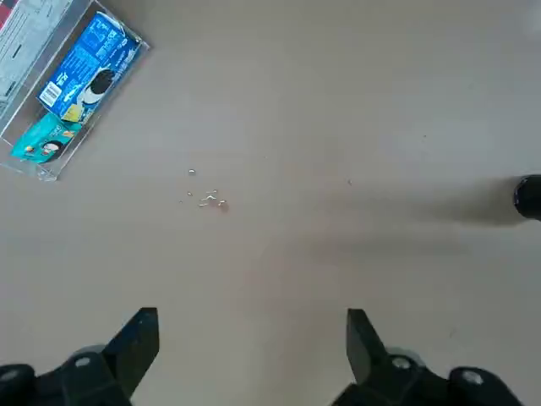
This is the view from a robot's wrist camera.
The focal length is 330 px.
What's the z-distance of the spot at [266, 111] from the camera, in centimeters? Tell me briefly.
In this image, the depth of the spot at [266, 111] is roughly 60.2 centimeters.
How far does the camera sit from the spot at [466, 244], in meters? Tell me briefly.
The depth of the spot at [466, 244] is 0.631 meters.
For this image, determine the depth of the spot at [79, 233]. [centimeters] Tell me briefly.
The distance from the camera to the spot at [79, 233] is 63.8 centimeters.
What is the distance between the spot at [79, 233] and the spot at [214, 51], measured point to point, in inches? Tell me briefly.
Going straight from the spot at [79, 233] to the spot at [214, 51] covers 17.0 inches.
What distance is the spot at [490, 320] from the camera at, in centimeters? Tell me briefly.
The estimated depth of the spot at [490, 320] from the camera is 65.1 centimeters.
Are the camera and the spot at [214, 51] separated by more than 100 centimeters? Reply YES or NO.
NO
